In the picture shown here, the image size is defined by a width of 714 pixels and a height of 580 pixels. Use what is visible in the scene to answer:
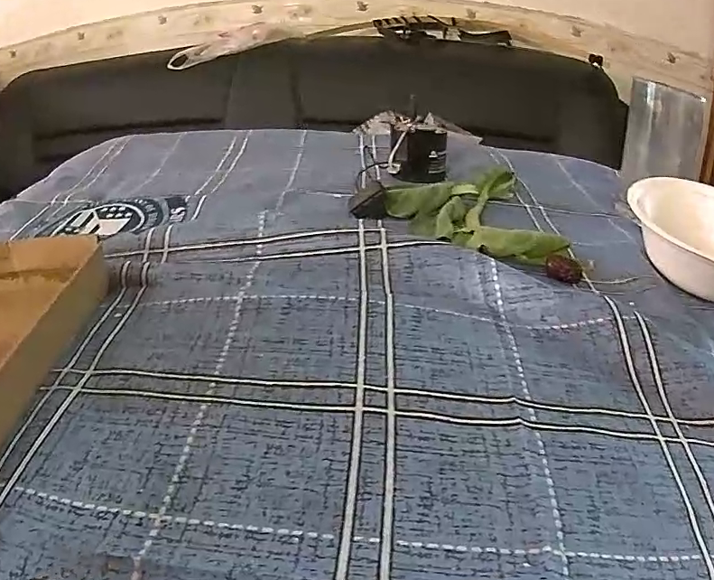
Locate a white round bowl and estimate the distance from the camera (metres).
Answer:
(709, 237), 0.429 metres

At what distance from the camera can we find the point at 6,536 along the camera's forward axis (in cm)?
16.3

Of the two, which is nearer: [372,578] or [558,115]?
[372,578]

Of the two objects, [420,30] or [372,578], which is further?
[420,30]

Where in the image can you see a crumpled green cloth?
[467,215]

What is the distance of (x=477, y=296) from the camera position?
33.7 cm

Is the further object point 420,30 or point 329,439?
point 420,30

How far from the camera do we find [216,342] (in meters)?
0.286

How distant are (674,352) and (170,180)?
0.478 metres

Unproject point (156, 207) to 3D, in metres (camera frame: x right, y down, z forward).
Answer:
(-0.173, -0.079, 0.470)

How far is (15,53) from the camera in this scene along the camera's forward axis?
1.549 meters

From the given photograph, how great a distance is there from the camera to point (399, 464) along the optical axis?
0.216 meters

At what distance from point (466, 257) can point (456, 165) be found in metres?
0.271

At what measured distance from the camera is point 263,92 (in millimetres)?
1329

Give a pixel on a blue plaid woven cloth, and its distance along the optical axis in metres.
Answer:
(349, 445), 0.224 metres

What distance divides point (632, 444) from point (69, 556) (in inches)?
9.77

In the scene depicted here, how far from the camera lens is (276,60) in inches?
52.21

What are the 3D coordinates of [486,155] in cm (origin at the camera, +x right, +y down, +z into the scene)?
(15.7, -16.5, 64.3)

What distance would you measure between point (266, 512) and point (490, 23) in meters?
1.519

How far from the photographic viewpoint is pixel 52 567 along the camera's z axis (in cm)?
15.6
